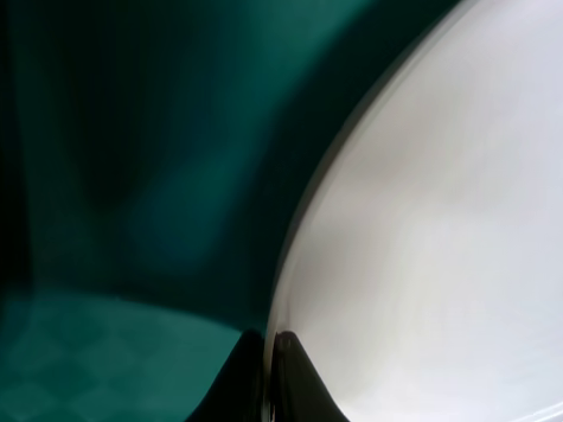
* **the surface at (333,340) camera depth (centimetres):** 11.3
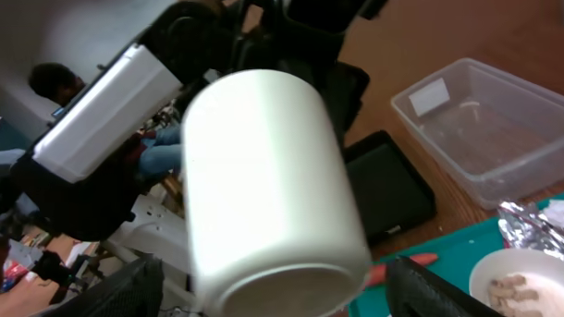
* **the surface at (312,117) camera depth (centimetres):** 11.0
